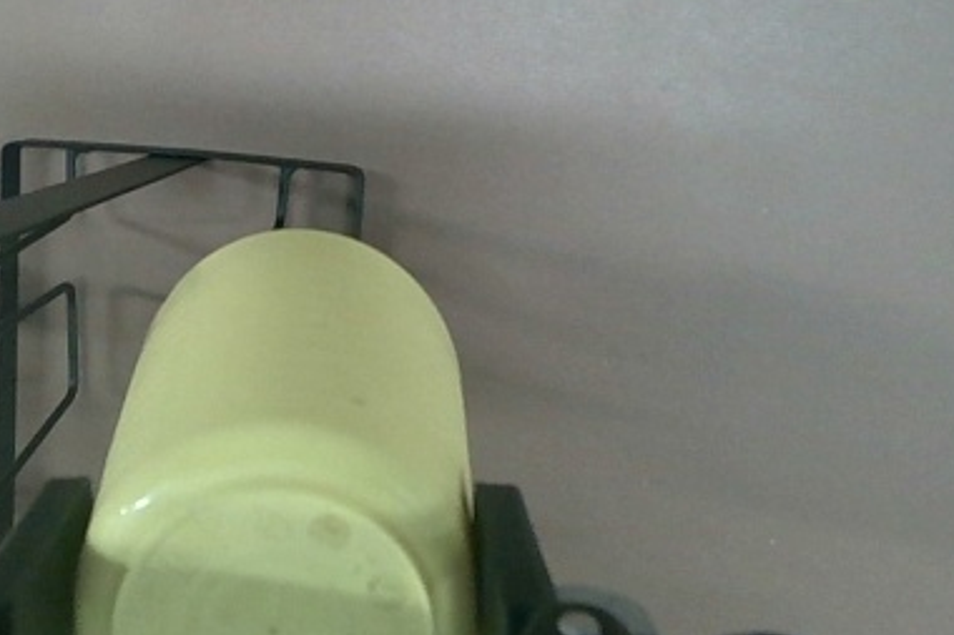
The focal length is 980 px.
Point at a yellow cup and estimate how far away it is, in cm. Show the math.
Pixel: (277, 518)
Endpoints: (94, 500), (470, 500)
Apparent span = 470 - 94 = 376 px
Real span ≈ 5.4 cm
Distance = focal length · real span / apparent span = 980 · 5.4 / 376 = 14.1 cm
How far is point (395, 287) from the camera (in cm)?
20.0
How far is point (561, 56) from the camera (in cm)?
33.3
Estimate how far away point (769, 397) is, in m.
0.338
